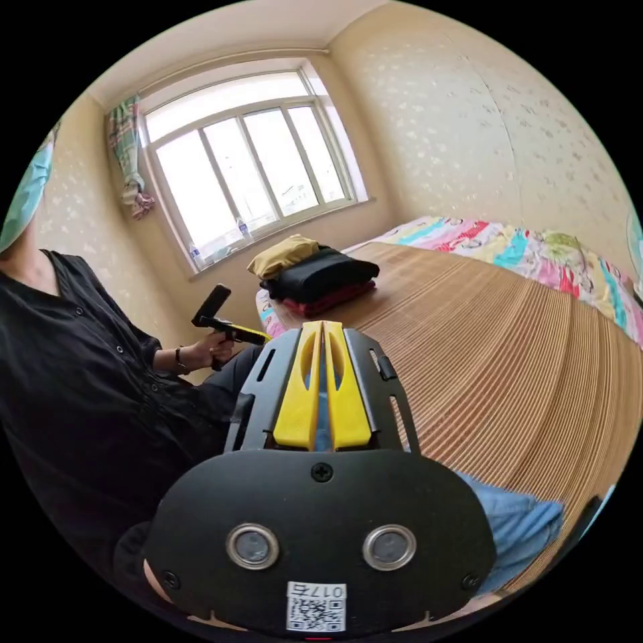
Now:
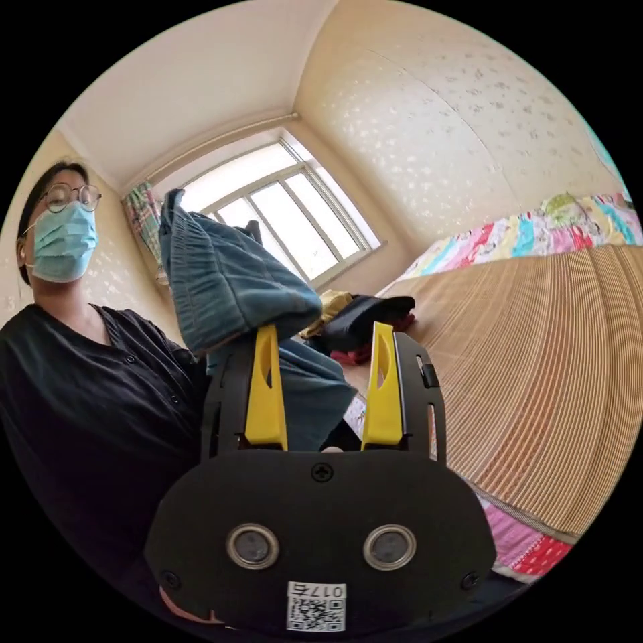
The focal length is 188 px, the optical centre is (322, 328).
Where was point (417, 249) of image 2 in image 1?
[403, 216]
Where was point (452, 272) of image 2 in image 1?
[428, 252]
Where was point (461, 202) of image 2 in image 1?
[463, 190]
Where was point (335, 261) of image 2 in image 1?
[315, 203]
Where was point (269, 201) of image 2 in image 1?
[263, 127]
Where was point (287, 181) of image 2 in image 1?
[290, 111]
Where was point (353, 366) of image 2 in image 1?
[302, 318]
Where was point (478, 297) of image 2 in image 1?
[443, 288]
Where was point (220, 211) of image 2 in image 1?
[206, 129]
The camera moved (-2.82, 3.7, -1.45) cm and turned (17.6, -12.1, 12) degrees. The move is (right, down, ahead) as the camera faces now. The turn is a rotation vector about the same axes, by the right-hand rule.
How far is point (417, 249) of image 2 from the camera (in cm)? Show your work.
In image 1: (403, 216)
Lens distortion: too large to triangulate
Estimated depth ≈ 187.0 cm
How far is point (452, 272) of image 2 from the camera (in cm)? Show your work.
In image 1: (428, 252)
Lens distortion: too large to triangulate
Estimated depth ≈ 84.3 cm
